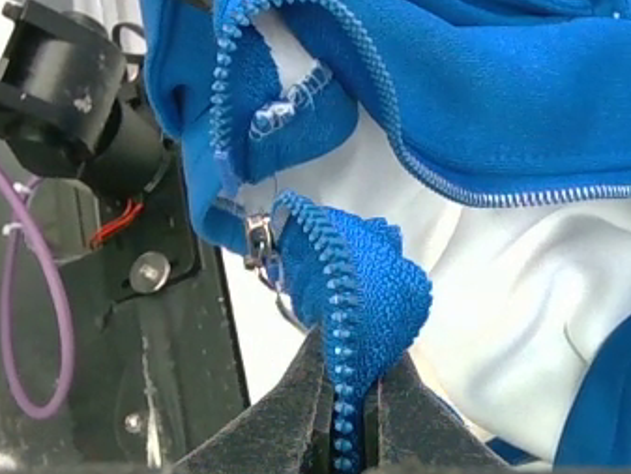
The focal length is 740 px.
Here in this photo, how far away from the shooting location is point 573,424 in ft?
1.109

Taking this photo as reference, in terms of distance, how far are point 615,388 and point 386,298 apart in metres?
0.256

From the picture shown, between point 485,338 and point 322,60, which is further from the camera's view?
point 485,338

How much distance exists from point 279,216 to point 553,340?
268 millimetres

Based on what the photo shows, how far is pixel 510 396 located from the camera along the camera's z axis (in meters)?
0.361

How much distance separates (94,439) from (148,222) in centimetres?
15.1

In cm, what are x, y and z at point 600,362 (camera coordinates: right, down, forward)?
(13.8, 6.1, 34.2)

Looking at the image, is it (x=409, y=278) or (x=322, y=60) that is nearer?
(x=409, y=278)

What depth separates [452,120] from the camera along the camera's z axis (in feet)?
0.606

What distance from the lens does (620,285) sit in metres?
0.348

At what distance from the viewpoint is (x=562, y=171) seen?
0.665ft

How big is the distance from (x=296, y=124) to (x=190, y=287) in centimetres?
37.2

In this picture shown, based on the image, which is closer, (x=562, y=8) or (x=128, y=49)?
(x=562, y=8)

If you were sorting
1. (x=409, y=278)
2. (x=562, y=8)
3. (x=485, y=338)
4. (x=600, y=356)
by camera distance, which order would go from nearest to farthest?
(x=409, y=278), (x=562, y=8), (x=600, y=356), (x=485, y=338)

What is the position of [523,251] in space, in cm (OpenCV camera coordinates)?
(10.6, 0.8, 36.6)

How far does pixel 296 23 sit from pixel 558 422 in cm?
27.2

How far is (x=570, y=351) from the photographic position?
36.1 cm

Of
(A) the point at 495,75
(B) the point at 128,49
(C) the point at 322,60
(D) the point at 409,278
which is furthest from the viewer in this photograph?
(B) the point at 128,49

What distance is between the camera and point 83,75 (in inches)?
17.52

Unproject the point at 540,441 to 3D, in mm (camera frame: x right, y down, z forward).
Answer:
(110, 100, 347)

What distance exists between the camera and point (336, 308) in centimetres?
11.3

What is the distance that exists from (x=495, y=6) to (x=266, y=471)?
0.560 ft

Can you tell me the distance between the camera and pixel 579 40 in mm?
199
